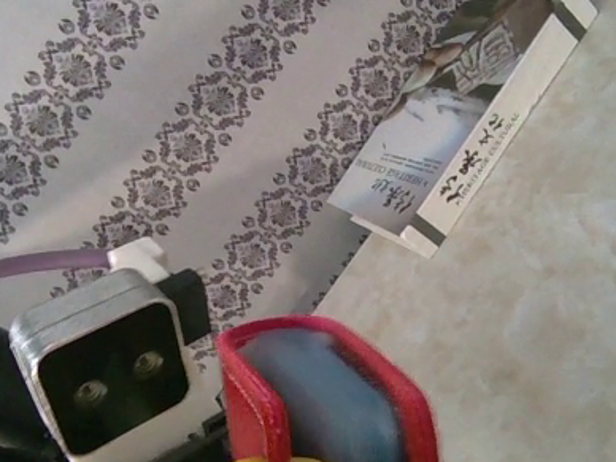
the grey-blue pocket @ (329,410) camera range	9.7 centimetres
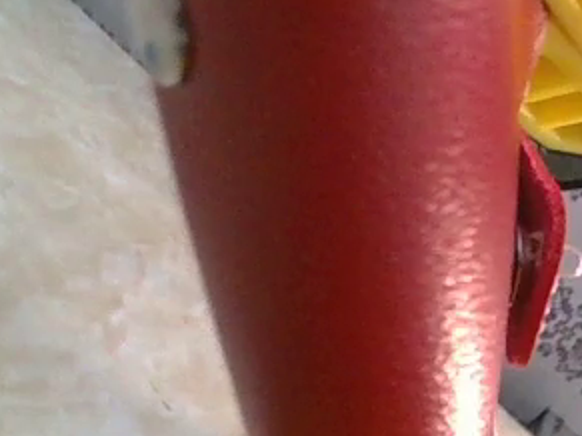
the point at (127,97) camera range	71.5 centimetres
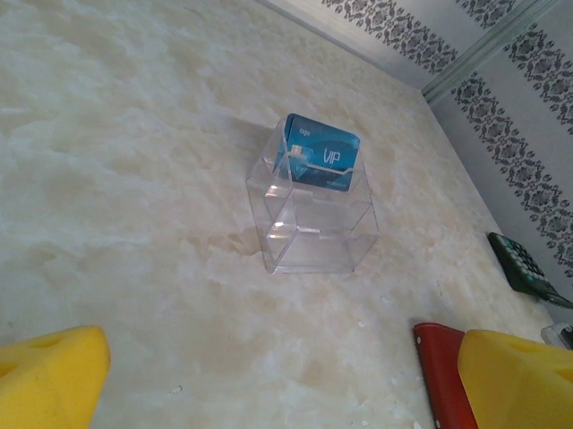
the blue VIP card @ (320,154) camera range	32.7 centimetres
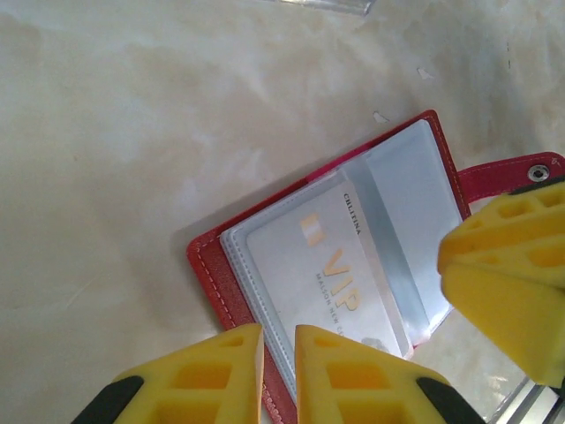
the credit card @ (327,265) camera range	13.5 centimetres
